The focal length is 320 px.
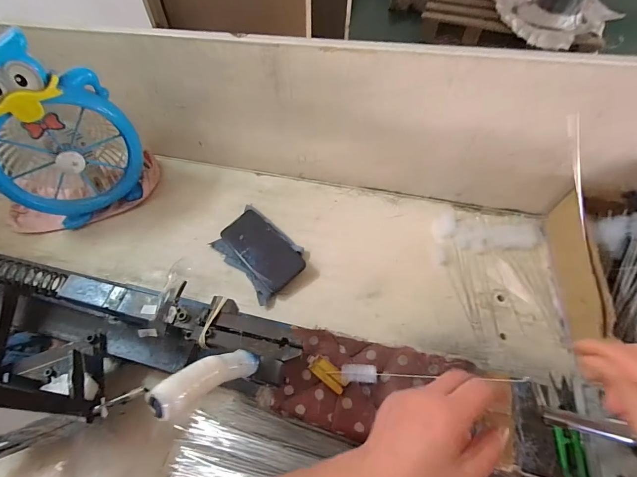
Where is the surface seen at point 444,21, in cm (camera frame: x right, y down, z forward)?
(88.1, -153.7, 230.1)

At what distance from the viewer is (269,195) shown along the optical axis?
657 millimetres

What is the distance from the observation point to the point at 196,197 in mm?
650

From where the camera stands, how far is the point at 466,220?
598mm

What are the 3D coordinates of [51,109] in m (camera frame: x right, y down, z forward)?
(-0.405, -0.195, 0.459)

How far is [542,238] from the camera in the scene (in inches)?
23.22

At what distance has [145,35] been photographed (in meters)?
0.486

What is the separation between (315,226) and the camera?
0.609 meters

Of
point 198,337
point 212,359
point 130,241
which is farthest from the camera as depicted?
point 130,241

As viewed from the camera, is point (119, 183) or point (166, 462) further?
point (119, 183)

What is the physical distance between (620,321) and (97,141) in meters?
0.916

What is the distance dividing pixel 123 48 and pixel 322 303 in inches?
21.38

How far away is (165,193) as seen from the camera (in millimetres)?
649

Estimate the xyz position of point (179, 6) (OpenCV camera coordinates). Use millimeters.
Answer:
(-605, -1008, 1338)

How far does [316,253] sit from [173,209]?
0.303 m

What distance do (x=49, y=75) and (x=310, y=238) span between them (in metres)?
0.469

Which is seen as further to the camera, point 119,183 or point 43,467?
point 119,183

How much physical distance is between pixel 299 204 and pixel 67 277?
15.62 inches

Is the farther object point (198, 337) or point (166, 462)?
point (166, 462)

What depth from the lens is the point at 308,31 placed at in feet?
3.891

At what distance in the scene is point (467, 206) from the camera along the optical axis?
2.078 feet

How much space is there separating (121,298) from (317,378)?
0.838ft

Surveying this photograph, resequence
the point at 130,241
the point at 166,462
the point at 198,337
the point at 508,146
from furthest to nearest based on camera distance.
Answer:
the point at 130,241, the point at 508,146, the point at 166,462, the point at 198,337
